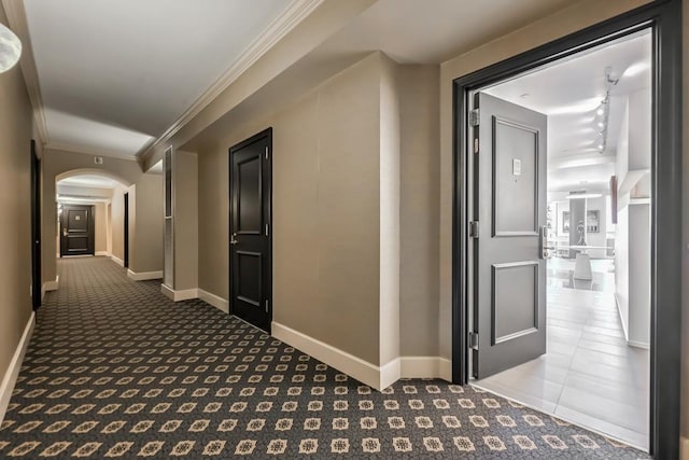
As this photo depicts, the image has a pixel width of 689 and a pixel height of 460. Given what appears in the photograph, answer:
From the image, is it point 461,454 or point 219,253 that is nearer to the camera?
point 461,454

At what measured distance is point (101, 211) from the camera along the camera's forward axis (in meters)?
14.5

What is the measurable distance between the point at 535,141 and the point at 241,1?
263 cm

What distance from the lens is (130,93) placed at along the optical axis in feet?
13.3

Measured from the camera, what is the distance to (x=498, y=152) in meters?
2.68

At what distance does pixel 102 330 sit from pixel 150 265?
4.39 metres

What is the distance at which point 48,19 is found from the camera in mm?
2643

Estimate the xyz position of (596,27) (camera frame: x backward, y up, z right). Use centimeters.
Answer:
(-182, 109, 137)

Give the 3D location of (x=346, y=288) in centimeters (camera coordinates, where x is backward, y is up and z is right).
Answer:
(-270, -47, 1)

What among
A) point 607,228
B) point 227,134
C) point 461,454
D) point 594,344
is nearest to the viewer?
point 461,454

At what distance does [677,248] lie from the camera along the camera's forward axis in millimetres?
1580

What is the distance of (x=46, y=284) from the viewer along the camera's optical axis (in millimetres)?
6195

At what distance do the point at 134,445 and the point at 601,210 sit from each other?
17.3 m

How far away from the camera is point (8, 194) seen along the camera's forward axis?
8.00 ft

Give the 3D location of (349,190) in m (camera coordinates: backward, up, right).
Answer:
(-2.66, 0.31, 0.04)

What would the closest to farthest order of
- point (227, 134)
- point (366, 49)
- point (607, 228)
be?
1. point (366, 49)
2. point (227, 134)
3. point (607, 228)

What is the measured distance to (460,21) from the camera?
80.1 inches

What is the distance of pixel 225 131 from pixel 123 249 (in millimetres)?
7397

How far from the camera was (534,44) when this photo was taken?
2074mm

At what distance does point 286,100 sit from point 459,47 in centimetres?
170

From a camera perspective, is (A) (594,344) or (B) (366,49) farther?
(A) (594,344)

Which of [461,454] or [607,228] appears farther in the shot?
[607,228]

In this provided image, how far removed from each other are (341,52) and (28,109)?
3.85 meters
